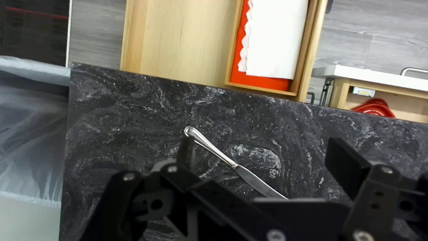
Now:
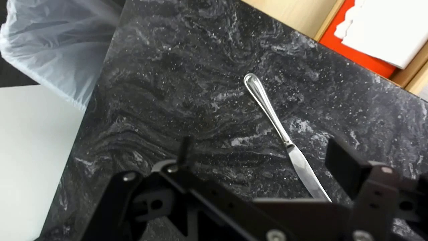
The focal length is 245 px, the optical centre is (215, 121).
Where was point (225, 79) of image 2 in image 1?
[171, 136]
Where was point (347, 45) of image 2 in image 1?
[251, 75]
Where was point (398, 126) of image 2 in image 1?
[299, 125]
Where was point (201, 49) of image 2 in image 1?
[144, 121]
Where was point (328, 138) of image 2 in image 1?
[260, 150]
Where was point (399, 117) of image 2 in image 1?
[297, 119]
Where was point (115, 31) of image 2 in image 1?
[67, 131]
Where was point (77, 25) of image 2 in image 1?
[19, 128]
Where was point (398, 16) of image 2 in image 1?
[274, 46]
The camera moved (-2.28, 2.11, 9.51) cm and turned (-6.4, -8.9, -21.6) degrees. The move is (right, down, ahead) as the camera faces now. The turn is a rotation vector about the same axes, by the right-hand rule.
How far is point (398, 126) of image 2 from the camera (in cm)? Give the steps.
In image 1: (299, 125)
Lens distortion: small
With the camera's turn undone = (299, 125) rotated by (6.4, 8.9, 21.6) degrees = (340, 138)
Shift in x = 340 − 398 = -58 px
Pixels from centre = 340 − 215 = 125 px
Depth = (focal length × move right − pixels from centre × move ahead) ÷ shift = (245 × (-2.28) − 125 × 9.51) ÷ (-58) = (-558.6 − 1188.75) ÷ (-58) = -1747.35 ÷ (-58) = 30.1 cm
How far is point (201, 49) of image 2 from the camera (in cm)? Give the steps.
In image 1: (144, 121)
Lens distortion: small
With the camera's turn undone = (144, 121) rotated by (6.4, 8.9, 21.6) degrees = (192, 76)
Shift in y = 76 − 49 = 27 px
Pixels from centre = 76 − 121 = -45 px
Depth = (focal length × move down − pixels from centre × move ahead) ÷ shift = (245 × 2.11 − (-45) × 9.51) ÷ 27 = (516.95 − (-427.95)) ÷ 27 = 944.9 ÷ 27 = 35.0 cm
